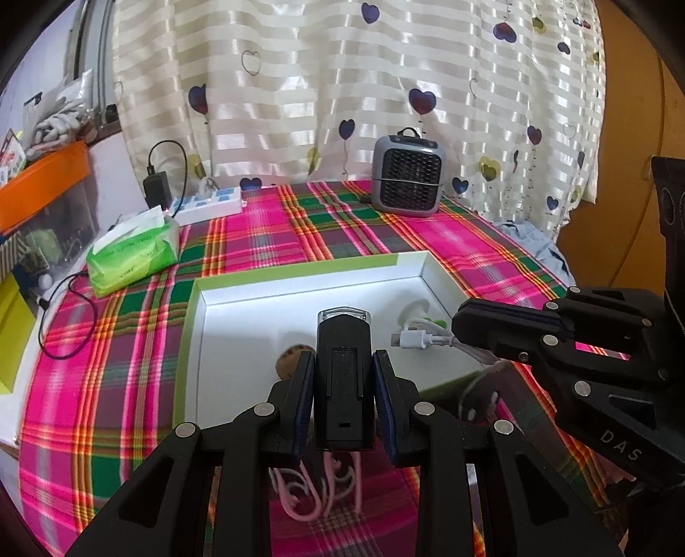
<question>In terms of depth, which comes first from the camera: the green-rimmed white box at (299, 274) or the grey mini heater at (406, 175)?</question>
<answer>Pretty sure it's the green-rimmed white box.</answer>
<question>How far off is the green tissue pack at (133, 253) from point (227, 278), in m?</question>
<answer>Approximately 0.161 m.</answer>
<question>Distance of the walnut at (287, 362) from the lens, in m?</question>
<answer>Roughly 0.176 m.</answer>
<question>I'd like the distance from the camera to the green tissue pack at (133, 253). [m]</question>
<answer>About 0.252 m from the camera.</answer>
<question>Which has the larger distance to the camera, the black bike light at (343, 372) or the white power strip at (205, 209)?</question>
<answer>The white power strip is further.</answer>
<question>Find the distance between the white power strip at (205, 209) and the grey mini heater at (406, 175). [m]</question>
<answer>Somewhere around 0.328 m.</answer>
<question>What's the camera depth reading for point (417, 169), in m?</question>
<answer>Maybe 0.367 m.</answer>
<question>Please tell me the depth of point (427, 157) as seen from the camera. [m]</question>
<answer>It's 0.352 m away.</answer>
